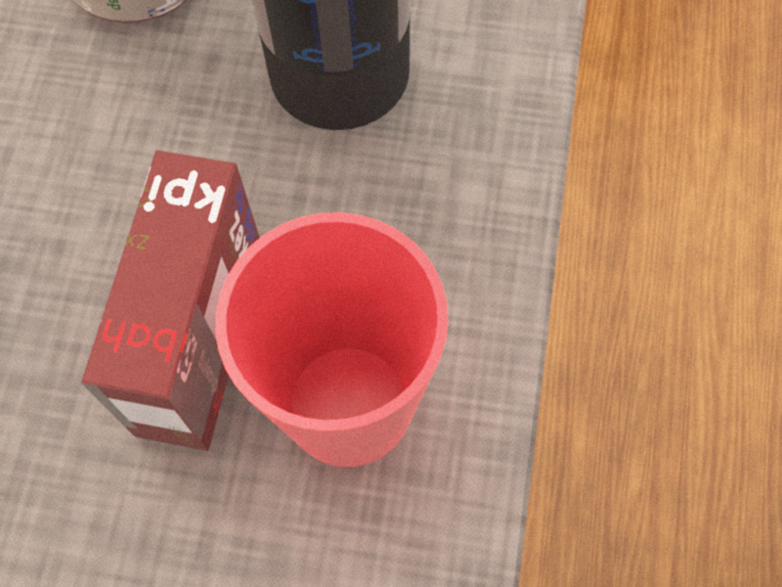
Input: Depth check: which is nearer the camera, the cup located at 333,333 or the box located at 172,302?
(A) the cup (B) the box
Output: B
Input: Quick one: depth of point 177,307?
(A) 17.5 cm (B) 9.5 cm (C) 32.3 cm (D) 59.5 cm
Output: C
Input: How far away does point 543,506 sit from the point where this was shot?
(A) 38.9 cm (B) 69.3 cm (C) 219.7 cm (D) 123.4 cm
Output: D
